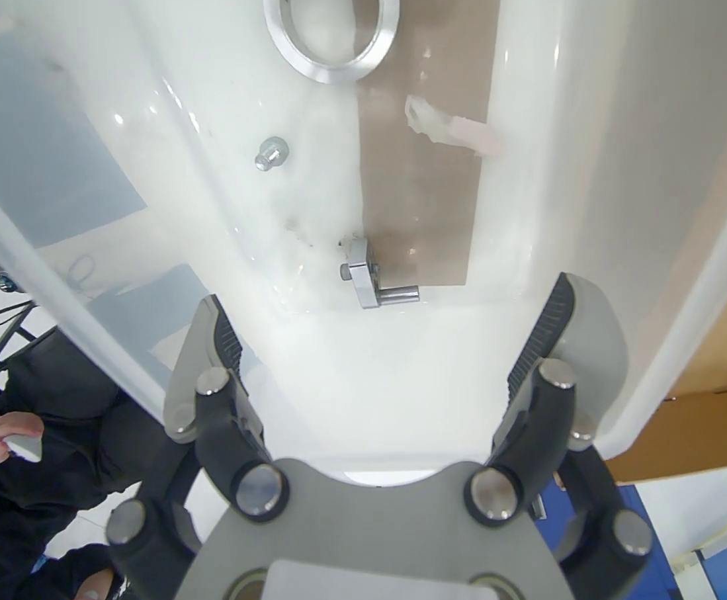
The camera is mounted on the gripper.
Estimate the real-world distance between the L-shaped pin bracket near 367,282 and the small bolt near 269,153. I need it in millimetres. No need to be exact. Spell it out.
eighty-one millimetres

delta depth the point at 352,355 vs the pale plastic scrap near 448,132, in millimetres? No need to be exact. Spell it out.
one hundred fourteen millimetres

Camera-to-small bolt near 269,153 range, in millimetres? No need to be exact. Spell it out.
one hundred forty-three millimetres

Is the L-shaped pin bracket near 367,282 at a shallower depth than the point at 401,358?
yes

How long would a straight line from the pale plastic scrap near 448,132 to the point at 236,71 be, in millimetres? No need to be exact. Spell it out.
ninety-nine millimetres

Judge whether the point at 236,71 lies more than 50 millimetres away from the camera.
yes

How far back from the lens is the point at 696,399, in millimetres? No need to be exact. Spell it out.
two hundred sixty-eight millimetres

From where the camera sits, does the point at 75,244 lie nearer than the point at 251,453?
no

